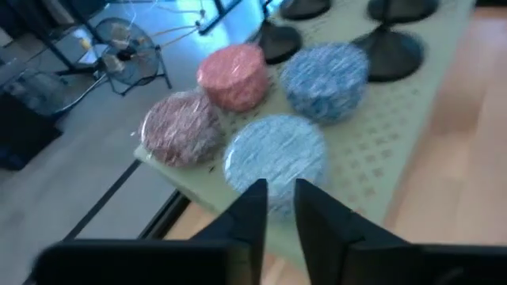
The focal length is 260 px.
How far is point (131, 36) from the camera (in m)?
2.12
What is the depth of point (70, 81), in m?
2.81
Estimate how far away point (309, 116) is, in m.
0.20
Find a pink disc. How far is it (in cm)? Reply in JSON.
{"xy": [233, 79], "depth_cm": 20.9}
